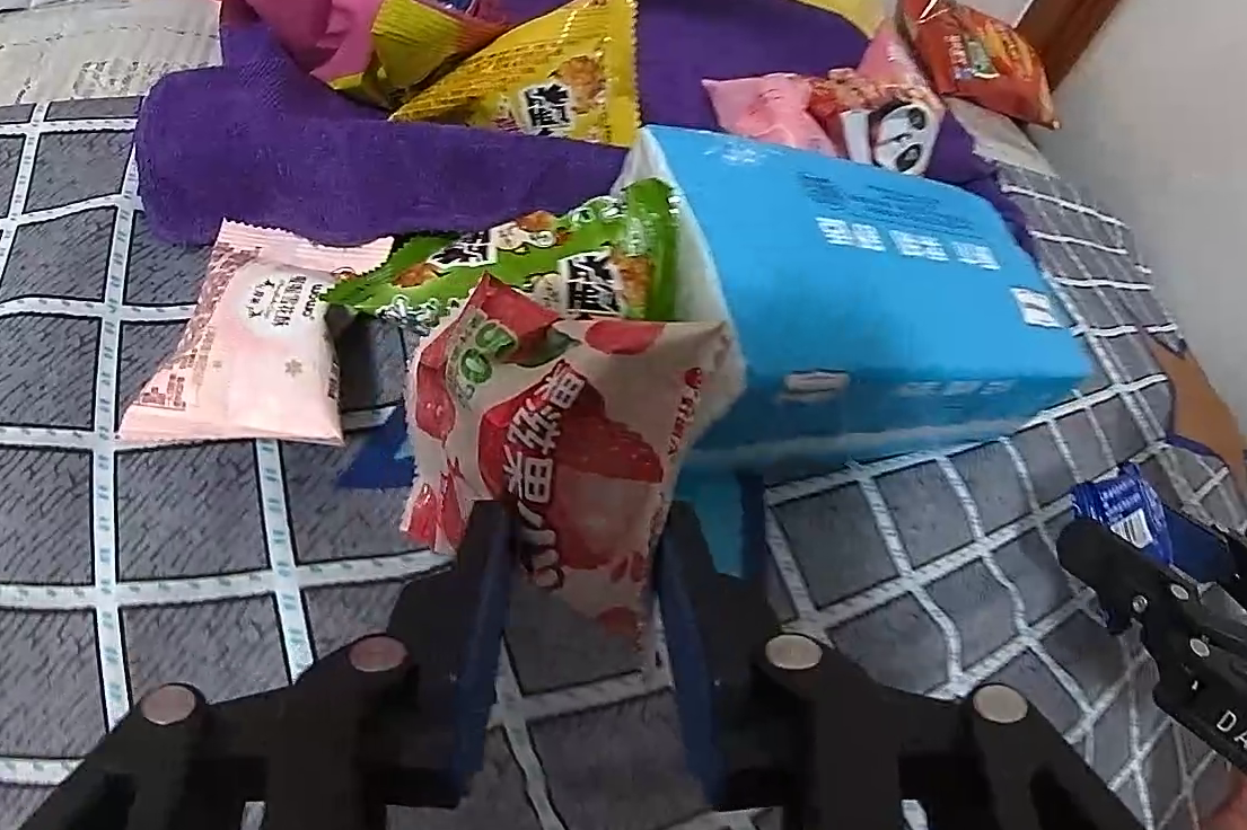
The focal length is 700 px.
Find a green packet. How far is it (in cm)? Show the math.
Position in the image: (602, 257)
Endpoints: (386, 260), (673, 249)
Apparent span = sqrt((673 - 386)^2 + (260 - 249)^2) = 287 px
Physical span ≈ 7.0 cm
Distance = focal length * physical span / apparent span = 700 * 7.0 / 287 = 17.1 cm
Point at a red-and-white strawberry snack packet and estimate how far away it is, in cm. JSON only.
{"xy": [533, 409], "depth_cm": 10.8}
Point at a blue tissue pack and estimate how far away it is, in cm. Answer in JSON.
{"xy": [889, 318], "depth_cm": 16.3}
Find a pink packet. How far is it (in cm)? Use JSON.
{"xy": [251, 369], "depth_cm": 14.3}
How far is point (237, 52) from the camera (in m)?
0.196
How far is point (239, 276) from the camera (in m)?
0.162
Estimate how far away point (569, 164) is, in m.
0.197
